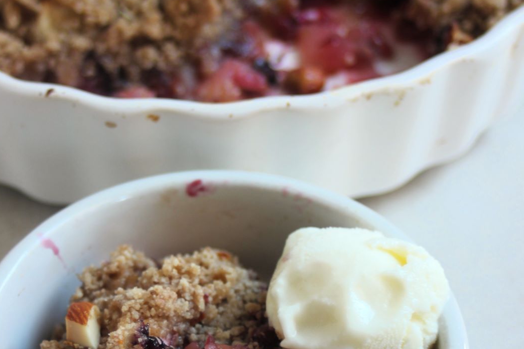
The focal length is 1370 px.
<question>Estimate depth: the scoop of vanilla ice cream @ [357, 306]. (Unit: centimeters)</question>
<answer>approx. 29.3 centimeters</answer>
